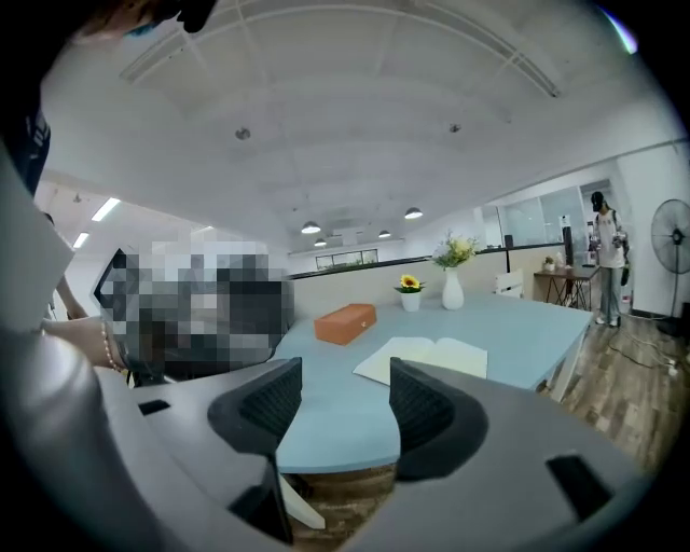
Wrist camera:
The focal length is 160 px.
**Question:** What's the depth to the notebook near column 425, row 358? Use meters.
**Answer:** 0.36

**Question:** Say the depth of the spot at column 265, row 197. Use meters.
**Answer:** 3.72

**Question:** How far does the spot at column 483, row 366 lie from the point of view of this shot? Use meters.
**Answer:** 0.27

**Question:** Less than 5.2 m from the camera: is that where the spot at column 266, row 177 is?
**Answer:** Yes.

